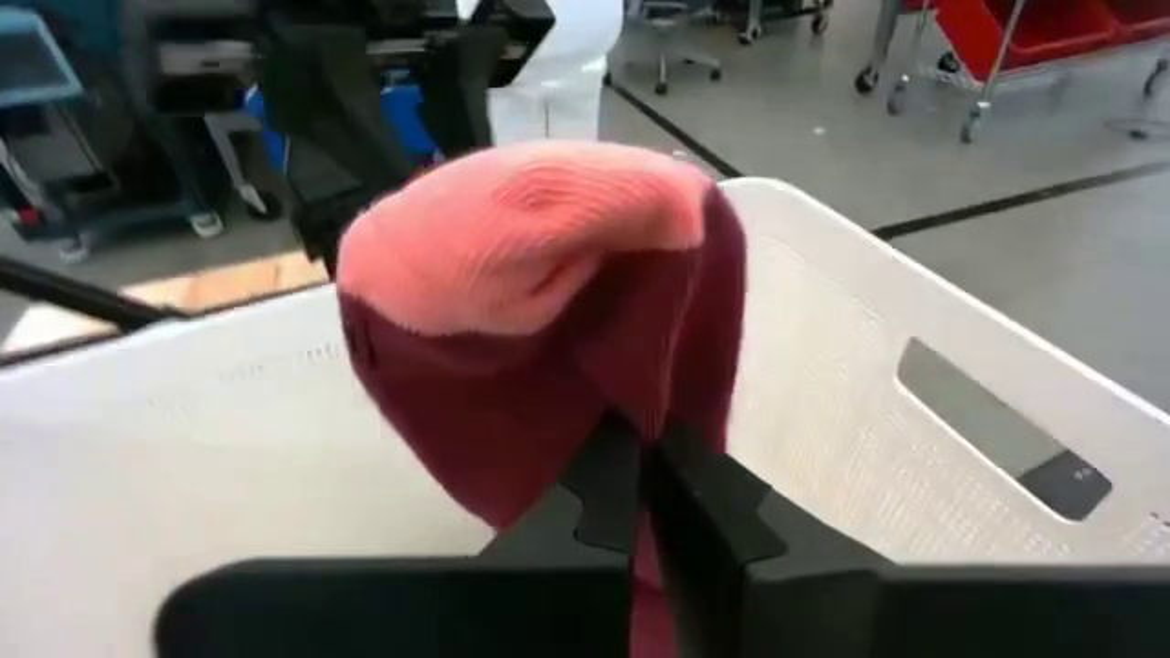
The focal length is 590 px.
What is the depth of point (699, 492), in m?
0.073
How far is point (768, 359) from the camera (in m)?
0.317
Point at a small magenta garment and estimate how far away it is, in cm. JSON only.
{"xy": [542, 267], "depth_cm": 8.7}
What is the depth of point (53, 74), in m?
1.728
